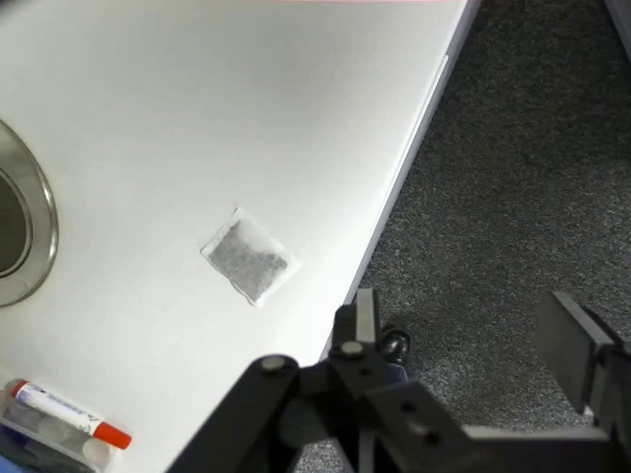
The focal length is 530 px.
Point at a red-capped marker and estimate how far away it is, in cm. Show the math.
Location: (28, 394)
Endpoints: (13, 386), (130, 441)
Apparent size = √((130 - 13)² + (441 - 386)²) = 129 px
Real size ≈ 13.7 cm
Depth = focal length · real size / apparent size = 530 · 13.7 / 129 = 56.3 cm
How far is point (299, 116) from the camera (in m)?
0.447
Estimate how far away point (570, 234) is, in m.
1.400
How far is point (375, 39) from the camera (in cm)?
41.9
